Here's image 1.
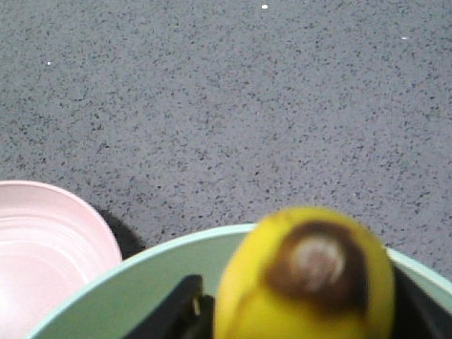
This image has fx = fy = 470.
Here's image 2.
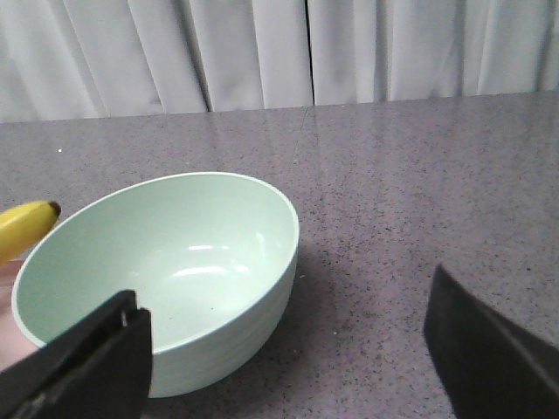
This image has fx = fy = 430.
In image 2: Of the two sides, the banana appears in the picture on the left.
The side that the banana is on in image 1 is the right.
